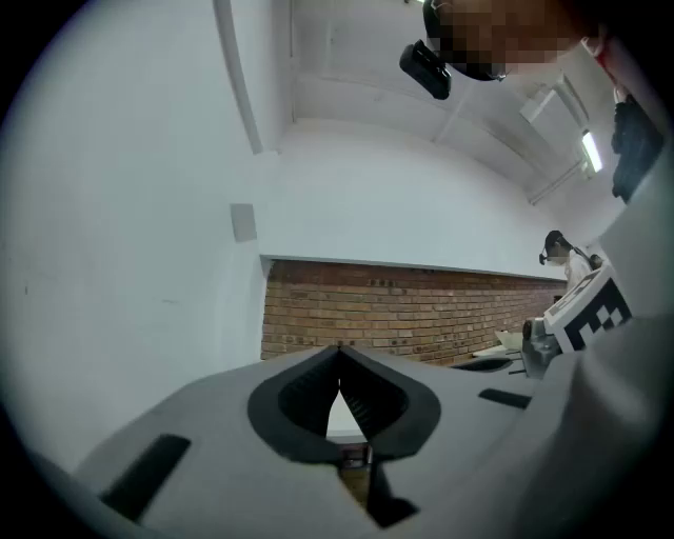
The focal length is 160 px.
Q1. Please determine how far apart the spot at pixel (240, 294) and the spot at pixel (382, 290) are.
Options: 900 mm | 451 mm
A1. 900 mm

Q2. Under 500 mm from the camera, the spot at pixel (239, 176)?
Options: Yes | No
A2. No

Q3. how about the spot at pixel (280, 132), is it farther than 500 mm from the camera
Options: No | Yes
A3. Yes

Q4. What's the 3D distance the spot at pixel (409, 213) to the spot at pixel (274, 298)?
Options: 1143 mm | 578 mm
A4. 1143 mm

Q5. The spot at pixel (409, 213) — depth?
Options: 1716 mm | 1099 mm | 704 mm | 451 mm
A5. 1099 mm

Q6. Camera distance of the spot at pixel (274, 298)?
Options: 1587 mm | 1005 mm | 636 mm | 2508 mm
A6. 1005 mm

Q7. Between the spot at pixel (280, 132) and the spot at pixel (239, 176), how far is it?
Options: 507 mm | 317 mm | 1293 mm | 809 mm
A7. 809 mm

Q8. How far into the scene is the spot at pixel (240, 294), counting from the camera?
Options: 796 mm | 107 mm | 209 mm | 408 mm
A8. 796 mm

